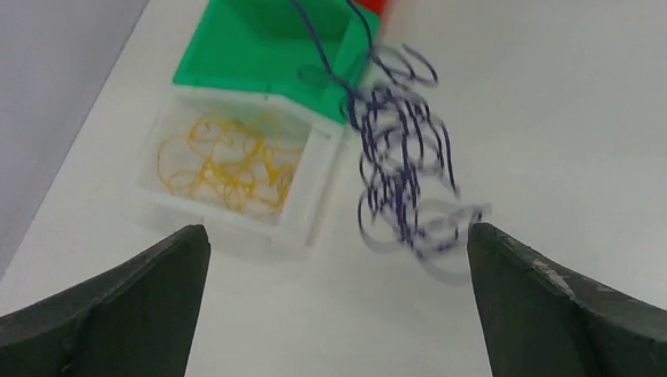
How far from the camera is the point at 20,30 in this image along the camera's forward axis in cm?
60.5

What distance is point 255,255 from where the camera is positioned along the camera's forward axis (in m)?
0.484

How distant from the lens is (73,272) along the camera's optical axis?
0.593 m

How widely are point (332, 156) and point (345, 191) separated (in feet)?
0.117

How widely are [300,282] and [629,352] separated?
1.316 ft

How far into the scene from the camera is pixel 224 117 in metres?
0.504

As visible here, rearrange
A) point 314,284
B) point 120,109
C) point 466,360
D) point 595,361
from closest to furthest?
point 595,361
point 466,360
point 314,284
point 120,109

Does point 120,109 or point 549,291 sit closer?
point 549,291

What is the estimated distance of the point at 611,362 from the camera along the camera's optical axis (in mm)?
70

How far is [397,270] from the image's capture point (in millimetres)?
423

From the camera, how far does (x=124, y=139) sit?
62.4cm

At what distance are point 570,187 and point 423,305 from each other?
0.149m

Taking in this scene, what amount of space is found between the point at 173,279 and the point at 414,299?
31.6cm

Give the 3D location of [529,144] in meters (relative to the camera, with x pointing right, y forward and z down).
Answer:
(0.165, 0.412, -0.037)

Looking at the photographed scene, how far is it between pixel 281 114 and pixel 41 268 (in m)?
0.375

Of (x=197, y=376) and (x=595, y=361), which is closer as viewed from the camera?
(x=595, y=361)

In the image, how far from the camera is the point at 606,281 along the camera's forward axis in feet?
1.168

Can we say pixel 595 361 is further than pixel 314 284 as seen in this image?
No

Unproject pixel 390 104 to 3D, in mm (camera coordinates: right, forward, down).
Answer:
(55, 478, -82)

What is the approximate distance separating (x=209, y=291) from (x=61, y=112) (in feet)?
1.202

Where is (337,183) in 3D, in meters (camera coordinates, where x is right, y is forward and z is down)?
(0.004, 0.475, -0.005)

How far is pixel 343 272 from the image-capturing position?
44.2 cm

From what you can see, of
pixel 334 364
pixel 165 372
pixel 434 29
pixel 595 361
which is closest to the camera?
pixel 595 361
